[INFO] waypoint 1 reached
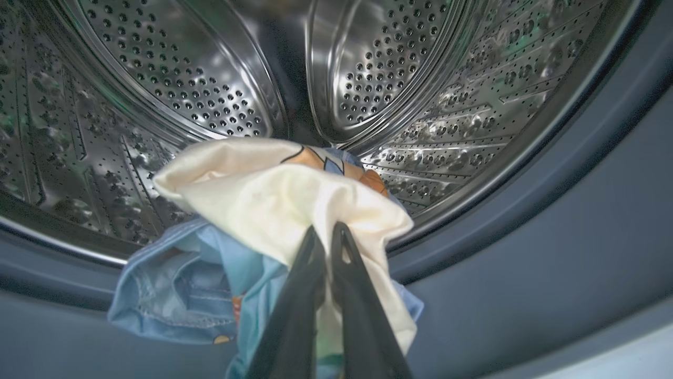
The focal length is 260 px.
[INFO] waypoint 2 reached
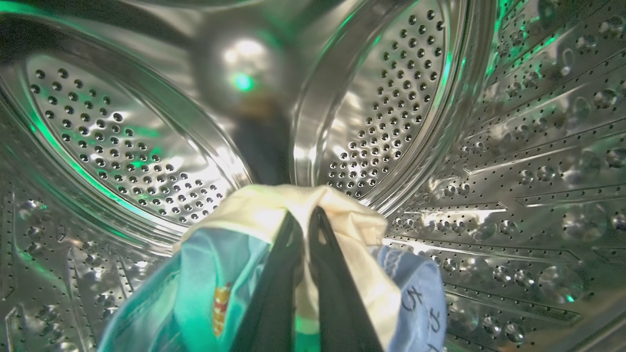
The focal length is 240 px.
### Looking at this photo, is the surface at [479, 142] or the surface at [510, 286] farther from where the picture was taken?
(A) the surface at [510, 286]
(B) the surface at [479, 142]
(B) the surface at [479, 142]

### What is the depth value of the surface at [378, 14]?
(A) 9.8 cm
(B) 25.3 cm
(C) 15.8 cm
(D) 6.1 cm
(B) 25.3 cm

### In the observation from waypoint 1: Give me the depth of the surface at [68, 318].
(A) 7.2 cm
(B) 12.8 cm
(B) 12.8 cm

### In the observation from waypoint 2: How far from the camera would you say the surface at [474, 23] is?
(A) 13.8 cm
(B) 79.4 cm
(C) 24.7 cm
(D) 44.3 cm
(C) 24.7 cm

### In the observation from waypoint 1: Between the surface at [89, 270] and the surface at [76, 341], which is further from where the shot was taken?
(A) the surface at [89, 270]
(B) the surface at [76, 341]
(A) the surface at [89, 270]

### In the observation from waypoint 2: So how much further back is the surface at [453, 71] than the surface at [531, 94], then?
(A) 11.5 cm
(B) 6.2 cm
(B) 6.2 cm

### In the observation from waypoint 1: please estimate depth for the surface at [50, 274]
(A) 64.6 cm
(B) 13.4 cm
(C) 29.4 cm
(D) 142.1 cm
(B) 13.4 cm

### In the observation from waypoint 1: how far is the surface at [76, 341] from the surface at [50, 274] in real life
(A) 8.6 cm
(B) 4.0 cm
(B) 4.0 cm

